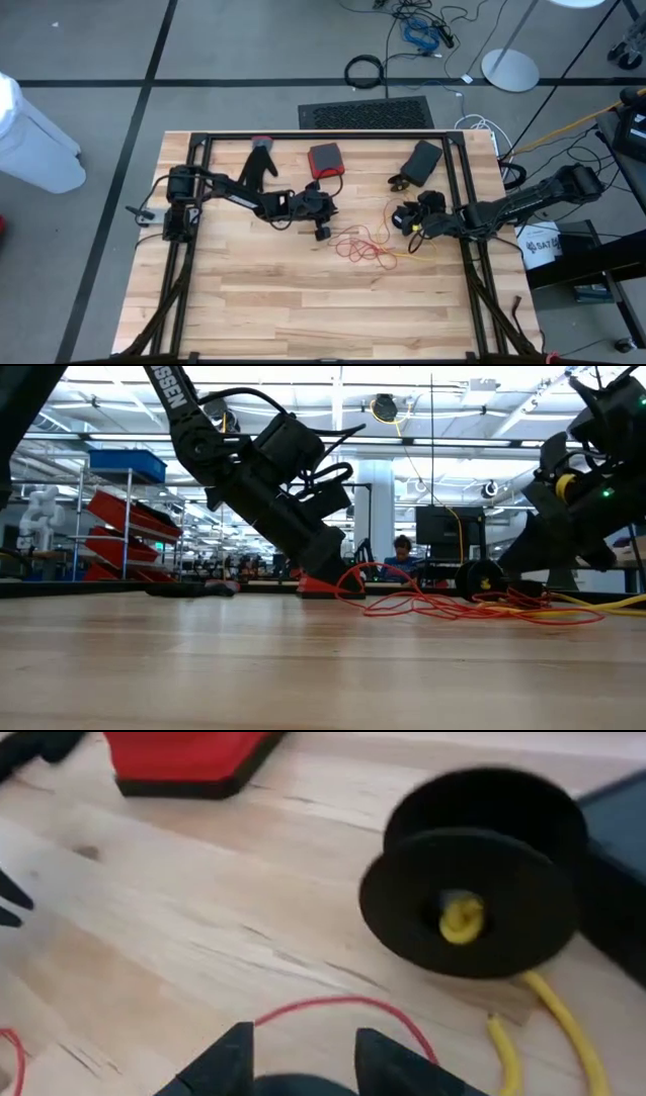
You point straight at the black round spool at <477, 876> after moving 5 cm right and 4 cm up.
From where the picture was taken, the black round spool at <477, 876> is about 13 cm away.
